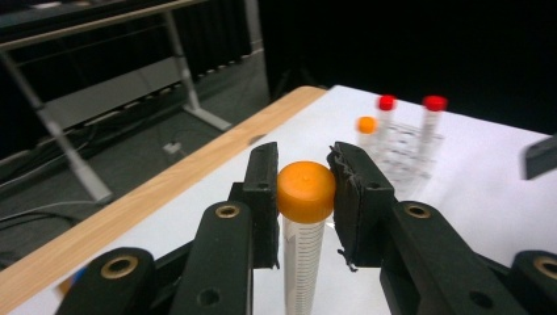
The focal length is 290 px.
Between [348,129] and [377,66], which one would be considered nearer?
[348,129]

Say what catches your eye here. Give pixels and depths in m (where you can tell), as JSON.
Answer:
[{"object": "orange cap", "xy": [305, 193], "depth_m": 0.086}, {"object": "clear rack", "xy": [409, 147]}]

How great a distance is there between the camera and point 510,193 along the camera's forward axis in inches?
14.47

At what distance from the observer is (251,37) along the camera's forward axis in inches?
104.08

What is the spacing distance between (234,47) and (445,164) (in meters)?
2.343

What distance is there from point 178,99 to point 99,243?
1.863 meters

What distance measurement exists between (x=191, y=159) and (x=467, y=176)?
17.50 inches

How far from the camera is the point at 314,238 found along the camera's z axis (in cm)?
9.7

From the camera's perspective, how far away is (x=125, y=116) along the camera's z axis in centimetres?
197.9

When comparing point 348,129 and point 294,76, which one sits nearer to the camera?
point 348,129

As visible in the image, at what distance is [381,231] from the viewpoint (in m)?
0.076

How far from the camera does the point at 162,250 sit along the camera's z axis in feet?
1.147

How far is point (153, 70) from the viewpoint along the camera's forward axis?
161.8 centimetres

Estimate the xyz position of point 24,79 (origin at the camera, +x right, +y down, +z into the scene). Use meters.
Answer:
(-1.086, -0.335, 1.213)

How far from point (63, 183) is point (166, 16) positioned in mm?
1031

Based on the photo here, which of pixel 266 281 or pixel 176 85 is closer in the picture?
pixel 266 281

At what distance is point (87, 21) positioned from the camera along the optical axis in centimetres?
107.3

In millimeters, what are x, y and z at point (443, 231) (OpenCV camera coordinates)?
(37, 17, 63)
